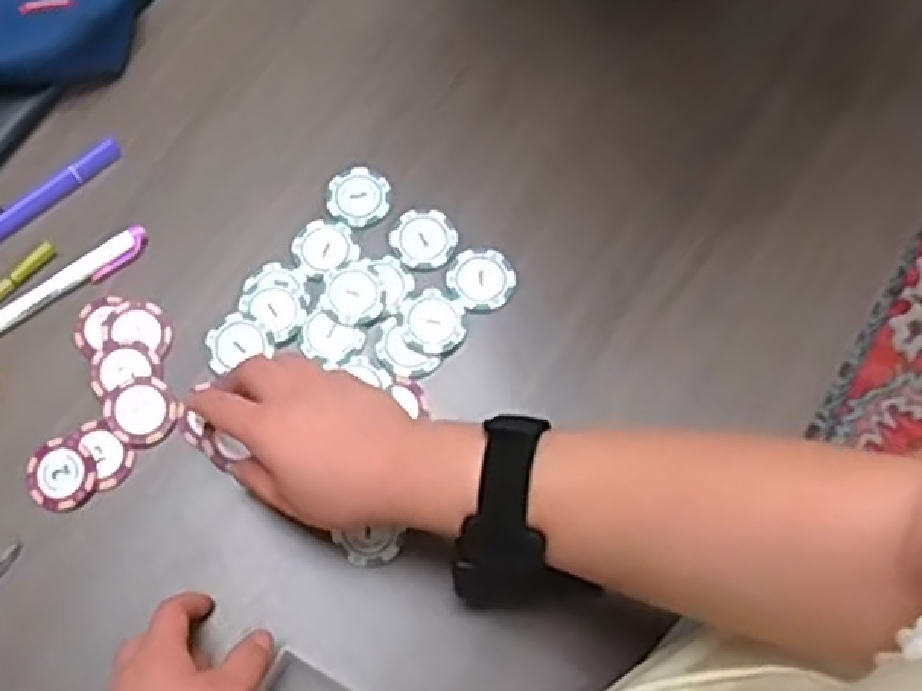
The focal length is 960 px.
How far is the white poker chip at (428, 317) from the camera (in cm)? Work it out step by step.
Endpoints: (432, 287), (432, 355)
True size ≈ 3.9 cm
Size in pixels = 355 − 287 = 68 px
Distance from the camera = focal length × true size ÷ size in pixels = 960 × 3.9 ÷ 68 = 55.1 cm
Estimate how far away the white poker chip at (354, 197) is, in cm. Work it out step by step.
Endpoints: (324, 197), (391, 197)
True size ≈ 4.1 cm
Size in pixels = 391 − 324 = 67 px
Distance from the camera = focal length × true size ÷ size in pixels = 960 × 4.1 ÷ 67 = 58.7 cm
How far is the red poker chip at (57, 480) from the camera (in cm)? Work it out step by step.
Endpoints: (62, 438), (62, 513)
True size ≈ 4.1 cm
Size in pixels = 513 − 438 = 75 px
Distance from the camera = focal length × true size ÷ size in pixels = 960 × 4.1 ÷ 75 = 52.5 cm
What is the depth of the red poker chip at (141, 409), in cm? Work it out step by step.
Endpoints: (113, 432), (171, 392)
True size ≈ 3.9 cm
Size in pixels = √((171 − 113)² + (432 − 392)²) = 70 px
Distance from the camera = focal length × true size ÷ size in pixels = 960 × 3.9 ÷ 70 = 53.5 cm
